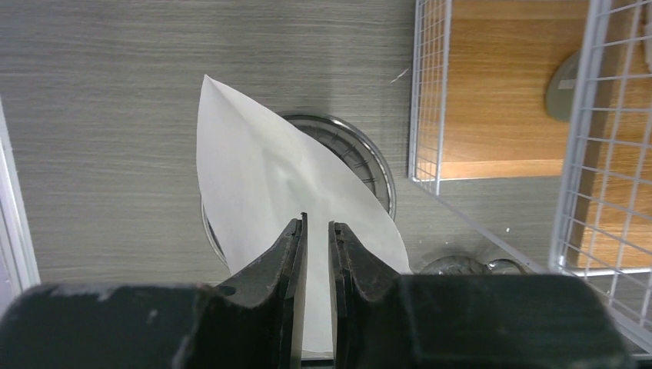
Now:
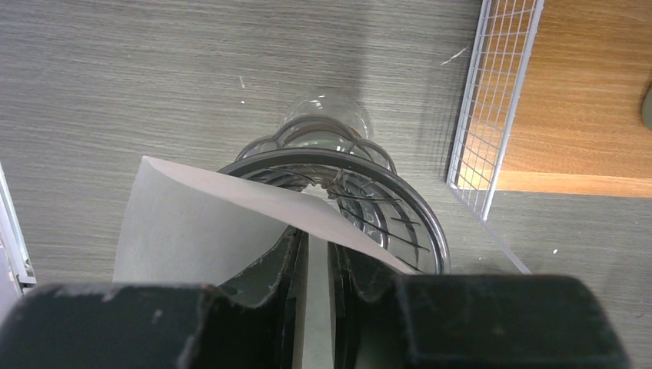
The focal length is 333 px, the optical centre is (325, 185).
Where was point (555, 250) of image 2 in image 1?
[508, 229]
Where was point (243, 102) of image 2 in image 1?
hidden
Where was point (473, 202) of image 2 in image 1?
[434, 192]
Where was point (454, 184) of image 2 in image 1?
[415, 178]
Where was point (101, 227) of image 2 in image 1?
[110, 246]
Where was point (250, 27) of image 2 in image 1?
[238, 64]
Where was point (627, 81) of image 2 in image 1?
[531, 85]
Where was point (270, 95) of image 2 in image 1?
hidden
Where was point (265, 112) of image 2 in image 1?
hidden
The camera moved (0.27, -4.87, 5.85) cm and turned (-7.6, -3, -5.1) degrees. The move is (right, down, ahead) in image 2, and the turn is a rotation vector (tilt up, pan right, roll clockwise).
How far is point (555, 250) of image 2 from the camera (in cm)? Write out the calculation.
In image 1: (508, 229)
Lens distortion: small
With the camera's turn undone = (508, 229) rotated by (7.6, 3, 5.1) degrees = (526, 202)
Disparity in y = 202 − 250 = -48 px
Pixels from centre = 202 − 185 = 17 px
Depth = (focal length × move down − pixels from centre × move ahead) ÷ disparity = (333 × (-4.87) − 17 × 5.85) ÷ (-48) = (-1621.71 − 99.45) ÷ (-48) = -1721.16 ÷ (-48) = 35.9 cm
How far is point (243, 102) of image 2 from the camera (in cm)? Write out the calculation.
In image 1: hidden, so can't triangulate
Depth ≈ 30.4 cm
